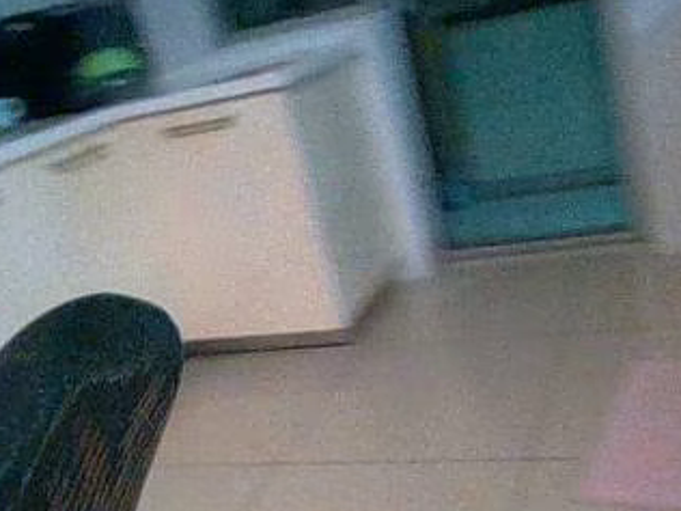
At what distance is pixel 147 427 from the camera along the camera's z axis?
0.310 ft

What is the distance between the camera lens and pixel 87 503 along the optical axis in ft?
0.253

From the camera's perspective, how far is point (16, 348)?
85mm

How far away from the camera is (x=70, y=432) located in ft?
0.242

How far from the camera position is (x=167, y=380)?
101mm
